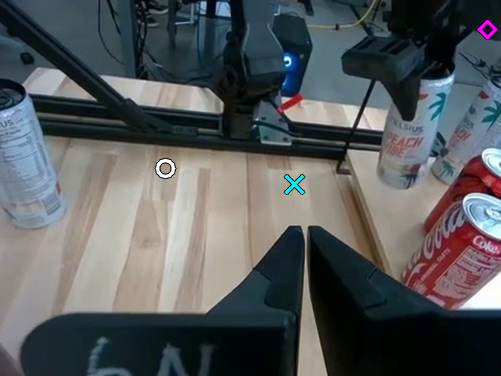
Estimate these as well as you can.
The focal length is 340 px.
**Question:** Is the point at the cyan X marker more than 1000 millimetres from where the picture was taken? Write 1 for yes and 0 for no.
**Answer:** 0

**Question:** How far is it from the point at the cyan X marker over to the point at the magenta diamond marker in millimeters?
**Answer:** 314

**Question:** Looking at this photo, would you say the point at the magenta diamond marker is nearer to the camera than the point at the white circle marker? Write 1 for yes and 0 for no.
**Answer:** 1

